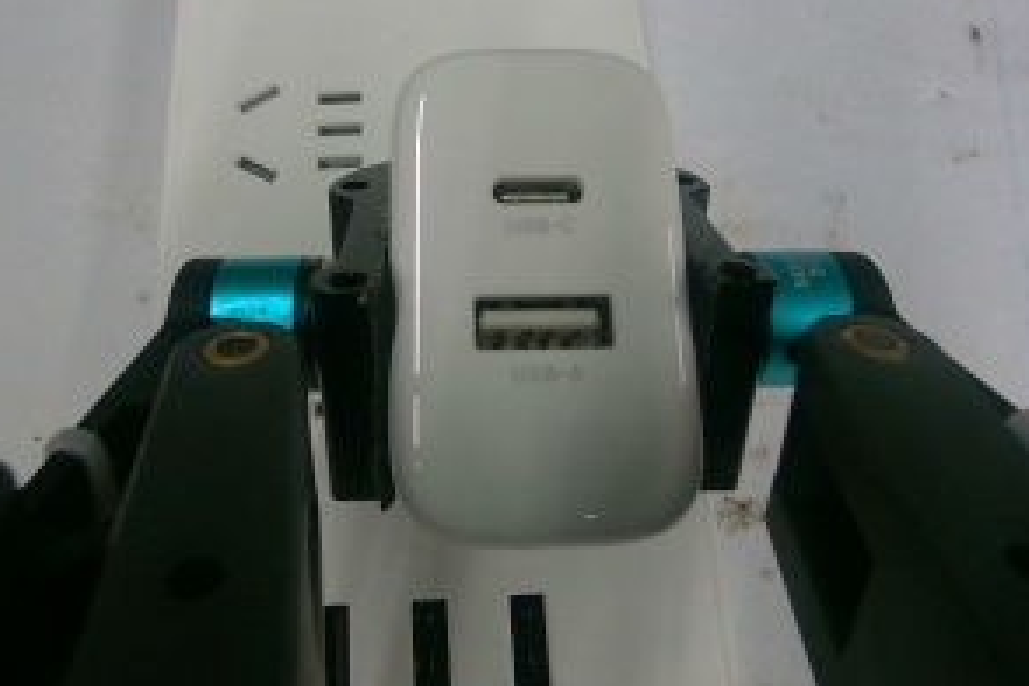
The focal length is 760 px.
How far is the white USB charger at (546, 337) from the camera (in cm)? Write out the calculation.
True size ≈ 5.8 cm
Opposite edges: (546, 50), (546, 544)
Size in the image = 544 − 50 = 494 px
Depth = focal length × true size ÷ size in the image = 760 × 5.8 ÷ 494 = 8.9 cm
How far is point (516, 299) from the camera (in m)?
0.084
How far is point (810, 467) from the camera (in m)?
0.074
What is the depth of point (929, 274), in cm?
15.6
